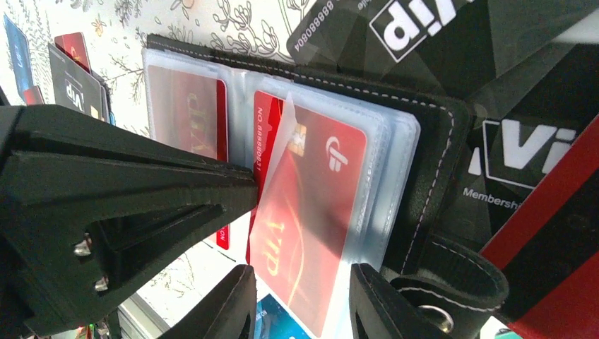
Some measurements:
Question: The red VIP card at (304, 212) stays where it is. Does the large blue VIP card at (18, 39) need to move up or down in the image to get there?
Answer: down

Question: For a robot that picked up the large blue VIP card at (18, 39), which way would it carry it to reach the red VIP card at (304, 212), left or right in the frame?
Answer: right

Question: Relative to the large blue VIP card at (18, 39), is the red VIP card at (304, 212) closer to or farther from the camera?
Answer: closer

